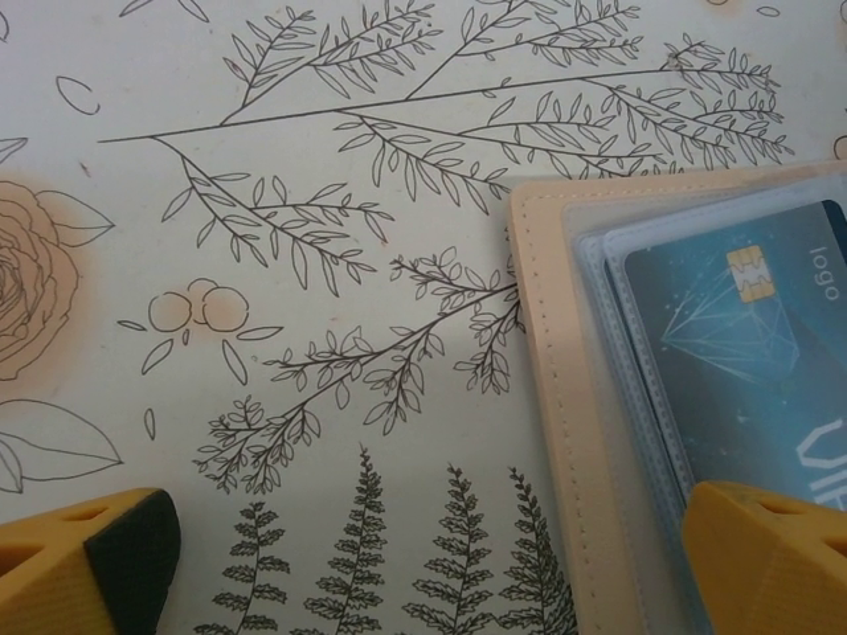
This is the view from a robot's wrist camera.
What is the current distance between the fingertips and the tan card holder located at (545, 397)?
0.033 m
